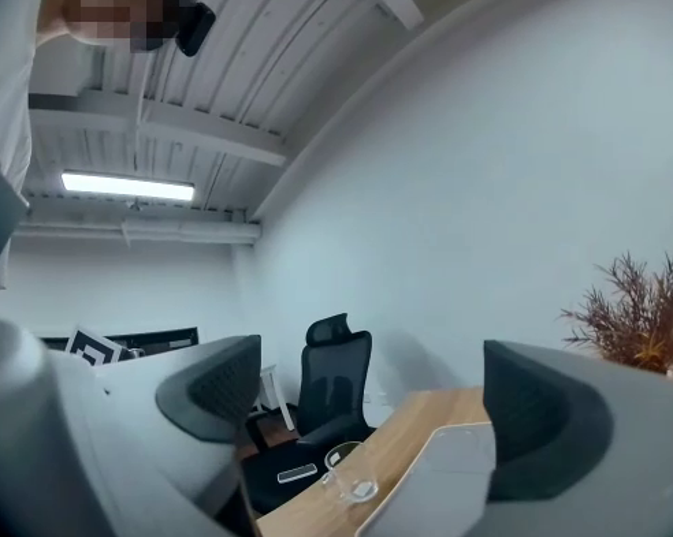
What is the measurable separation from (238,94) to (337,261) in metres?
1.67

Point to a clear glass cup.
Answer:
(348, 477)

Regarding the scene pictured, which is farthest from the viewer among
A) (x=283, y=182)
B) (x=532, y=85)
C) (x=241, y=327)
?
(x=241, y=327)

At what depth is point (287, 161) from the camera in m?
1.92

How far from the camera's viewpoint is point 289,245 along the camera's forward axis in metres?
2.19

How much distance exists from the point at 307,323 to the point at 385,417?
109.9 centimetres

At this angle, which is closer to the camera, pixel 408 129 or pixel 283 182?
pixel 408 129

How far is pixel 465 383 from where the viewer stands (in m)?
0.96

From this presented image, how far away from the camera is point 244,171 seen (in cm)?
233.9

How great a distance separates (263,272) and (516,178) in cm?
282.1

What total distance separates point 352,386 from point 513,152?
4.511 feet

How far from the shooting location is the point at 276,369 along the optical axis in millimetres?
2808

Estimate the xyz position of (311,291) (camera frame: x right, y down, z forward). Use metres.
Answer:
(-0.238, 0.219, 1.951)

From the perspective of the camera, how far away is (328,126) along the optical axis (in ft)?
4.86

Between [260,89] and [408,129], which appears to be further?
[260,89]

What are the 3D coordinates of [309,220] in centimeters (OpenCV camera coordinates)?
(-25.1, -43.7, 187.2)

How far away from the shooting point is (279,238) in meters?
2.36

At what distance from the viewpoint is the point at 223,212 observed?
311.9 cm

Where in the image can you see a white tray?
(441, 498)
